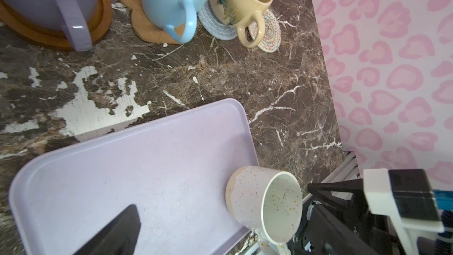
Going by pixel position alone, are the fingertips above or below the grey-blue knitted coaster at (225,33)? The fingertips appear below the grey-blue knitted coaster at (225,33) in the 2D image.
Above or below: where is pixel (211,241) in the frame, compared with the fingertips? Pixel (211,241) appears below the fingertips in the frame.
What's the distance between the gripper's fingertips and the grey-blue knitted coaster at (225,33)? Around 31.5 cm, I'd say.
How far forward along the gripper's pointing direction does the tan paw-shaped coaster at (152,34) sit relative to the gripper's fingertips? 22.4 cm along the approach axis.
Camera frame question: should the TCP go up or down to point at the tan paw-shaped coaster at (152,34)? It has to go up to point at the tan paw-shaped coaster at (152,34).
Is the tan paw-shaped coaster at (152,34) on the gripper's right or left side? From what I can see, left.
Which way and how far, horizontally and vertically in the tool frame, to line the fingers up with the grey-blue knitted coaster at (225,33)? Aligning the claw with the grey-blue knitted coaster at (225,33) in the end effector's frame takes 0.9 cm to the right and 6.3 cm up.
